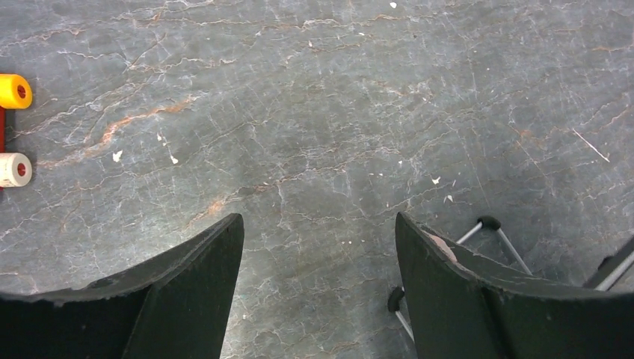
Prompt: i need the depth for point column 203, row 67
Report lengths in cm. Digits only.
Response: 30.8

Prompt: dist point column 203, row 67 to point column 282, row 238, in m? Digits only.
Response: 0.180

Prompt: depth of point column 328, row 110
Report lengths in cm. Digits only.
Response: 33.2

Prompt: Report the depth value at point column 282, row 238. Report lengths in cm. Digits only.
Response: 31.1

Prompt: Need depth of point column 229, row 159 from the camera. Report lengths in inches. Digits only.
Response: 12.0

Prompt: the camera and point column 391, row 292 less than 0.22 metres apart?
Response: no

